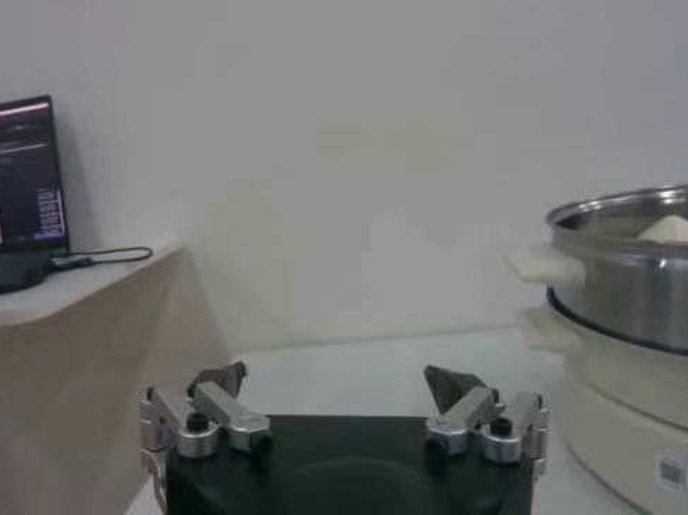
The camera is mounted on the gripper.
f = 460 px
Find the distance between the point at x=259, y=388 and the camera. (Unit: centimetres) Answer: Estimated at 65.1 centimetres.
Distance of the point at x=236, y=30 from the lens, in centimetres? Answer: Estimated at 69.3 centimetres.
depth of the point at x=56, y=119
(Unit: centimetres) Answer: The depth is 74.6 centimetres.
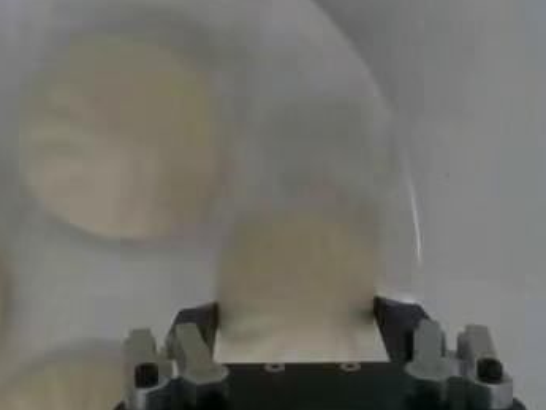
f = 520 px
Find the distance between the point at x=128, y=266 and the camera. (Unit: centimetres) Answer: Estimated at 22.4 centimetres.
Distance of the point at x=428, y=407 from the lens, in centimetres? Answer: Estimated at 15.0 centimetres.
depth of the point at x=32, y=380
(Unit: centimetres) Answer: The depth is 21.3 centimetres.
